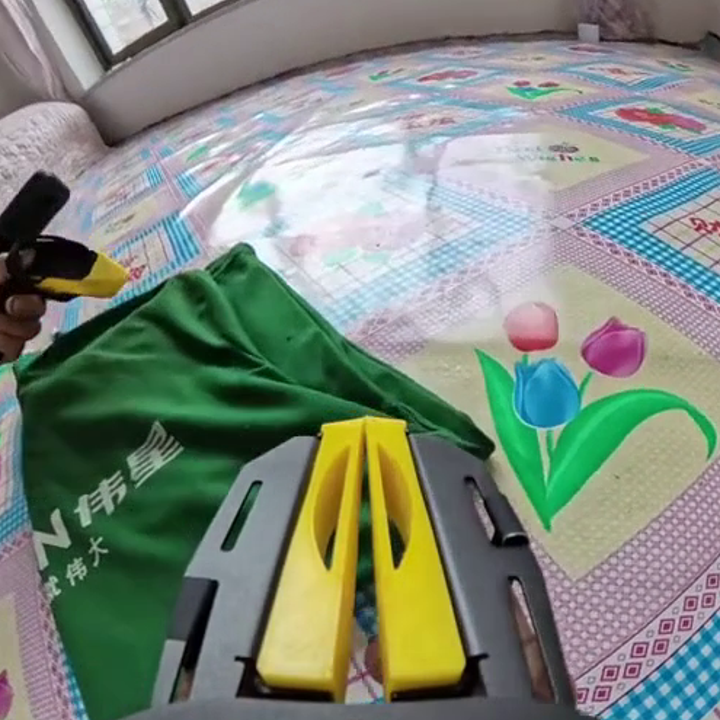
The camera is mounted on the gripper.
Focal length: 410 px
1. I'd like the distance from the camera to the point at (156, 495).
25 centimetres.
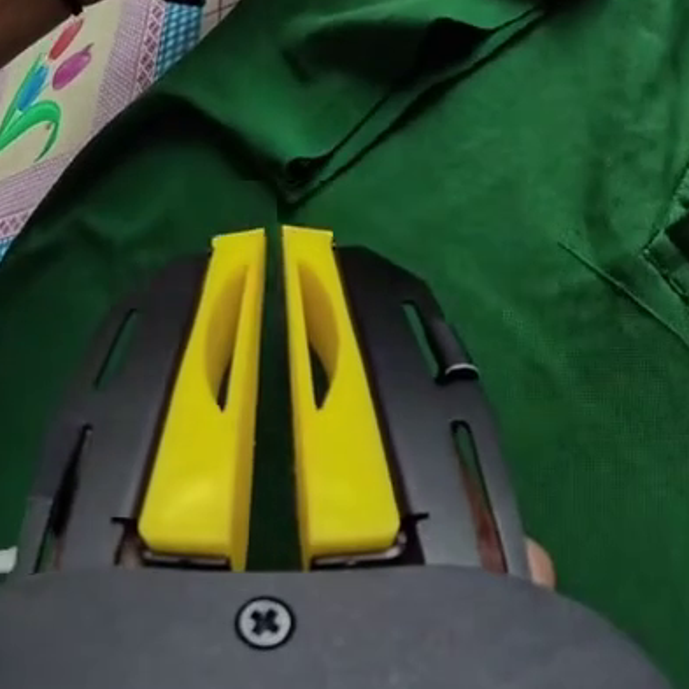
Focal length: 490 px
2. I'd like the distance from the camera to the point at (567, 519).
13 centimetres.
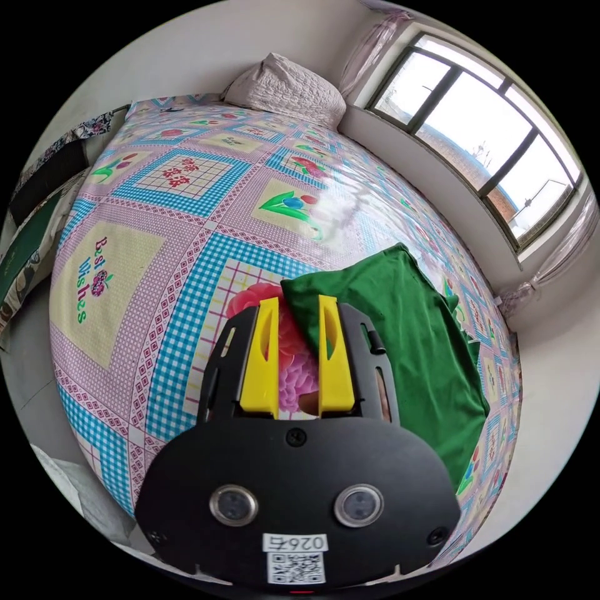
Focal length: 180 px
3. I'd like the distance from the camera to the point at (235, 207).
26 centimetres.
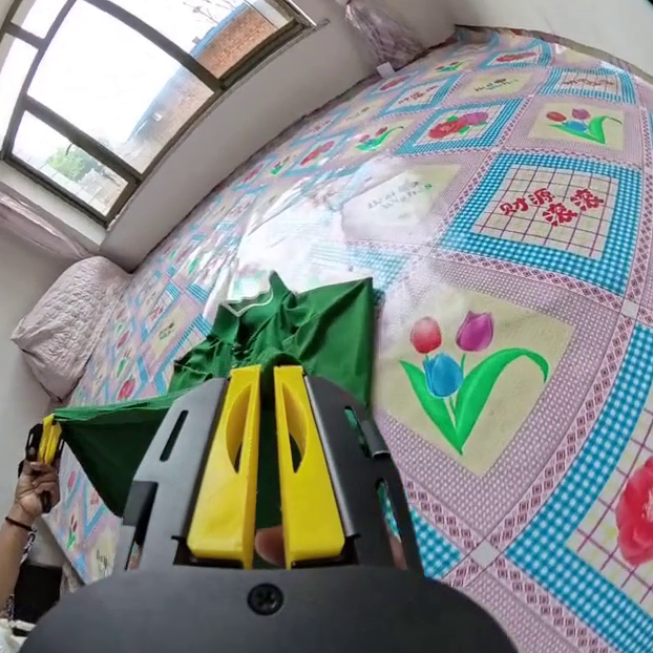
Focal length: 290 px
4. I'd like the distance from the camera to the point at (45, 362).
138 centimetres.
